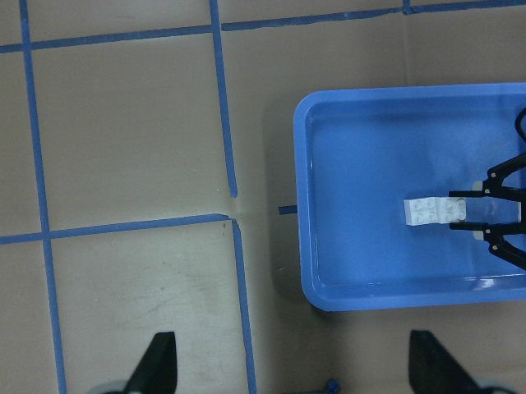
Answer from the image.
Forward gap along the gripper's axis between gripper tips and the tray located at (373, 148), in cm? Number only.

33.8

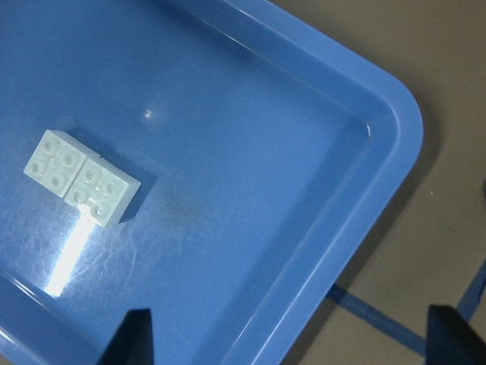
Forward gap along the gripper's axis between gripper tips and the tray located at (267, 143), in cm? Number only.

12.7

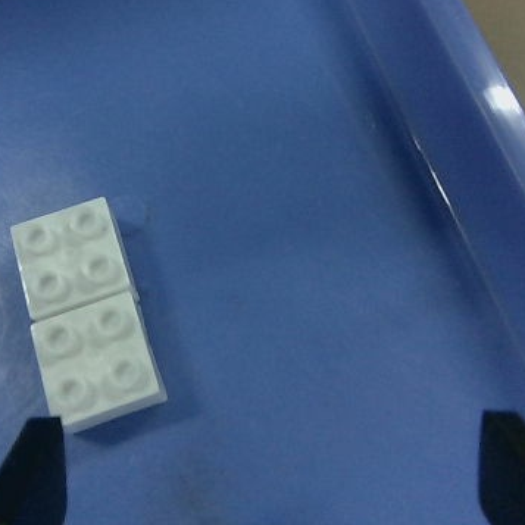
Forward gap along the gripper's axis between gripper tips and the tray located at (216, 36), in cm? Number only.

12.2

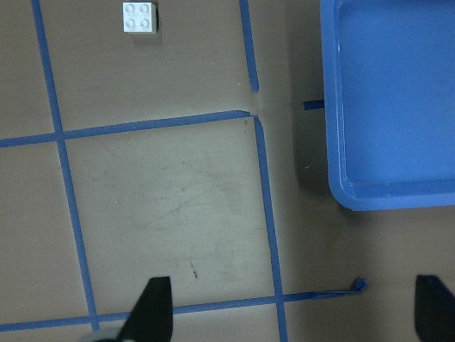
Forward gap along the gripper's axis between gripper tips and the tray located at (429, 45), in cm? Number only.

31.8

